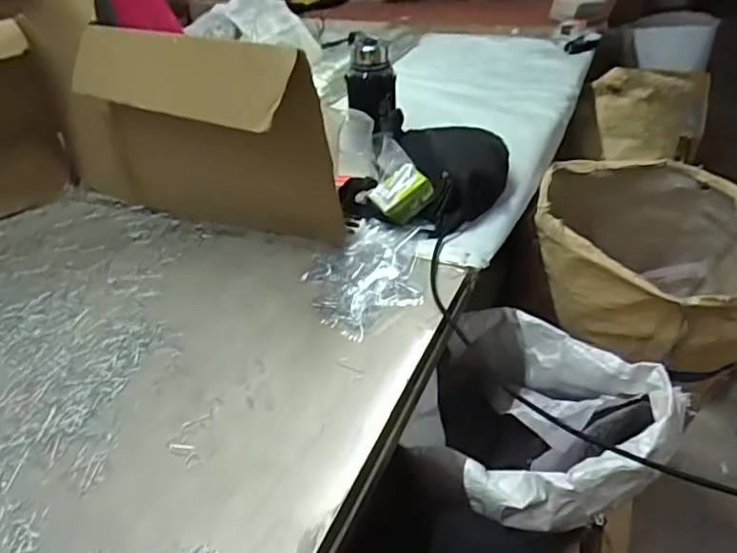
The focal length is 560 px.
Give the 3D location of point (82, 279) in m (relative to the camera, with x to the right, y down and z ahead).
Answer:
(-0.371, 0.004, 0.731)

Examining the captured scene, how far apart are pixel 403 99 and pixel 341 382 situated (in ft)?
2.941

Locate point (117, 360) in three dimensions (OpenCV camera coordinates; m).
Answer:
(-0.266, 0.089, 0.598)

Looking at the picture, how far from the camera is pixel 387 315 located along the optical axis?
624 mm

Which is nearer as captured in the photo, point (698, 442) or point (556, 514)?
point (556, 514)

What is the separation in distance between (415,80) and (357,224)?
74.0cm

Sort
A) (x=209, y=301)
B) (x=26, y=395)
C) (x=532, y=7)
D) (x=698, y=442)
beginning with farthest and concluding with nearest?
(x=532, y=7), (x=698, y=442), (x=209, y=301), (x=26, y=395)

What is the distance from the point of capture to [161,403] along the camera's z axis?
54.6 centimetres

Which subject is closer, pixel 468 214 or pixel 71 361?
pixel 71 361

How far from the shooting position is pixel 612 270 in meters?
0.788

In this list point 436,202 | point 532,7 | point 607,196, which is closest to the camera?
point 436,202

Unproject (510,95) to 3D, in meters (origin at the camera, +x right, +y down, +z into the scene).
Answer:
(0.317, -0.402, 1.257)

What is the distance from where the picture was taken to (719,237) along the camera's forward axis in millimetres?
1006

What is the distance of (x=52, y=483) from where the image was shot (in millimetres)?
480

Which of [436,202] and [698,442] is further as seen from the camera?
[698,442]

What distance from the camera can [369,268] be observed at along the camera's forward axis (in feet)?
2.189

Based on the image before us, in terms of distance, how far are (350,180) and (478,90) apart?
2.024 ft

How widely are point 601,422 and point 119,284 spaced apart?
60.7 centimetres

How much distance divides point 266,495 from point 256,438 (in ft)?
0.194

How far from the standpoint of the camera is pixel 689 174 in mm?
986

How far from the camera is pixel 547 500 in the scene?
574 millimetres

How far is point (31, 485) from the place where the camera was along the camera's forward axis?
1.576 ft

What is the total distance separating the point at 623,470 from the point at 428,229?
1.216 feet
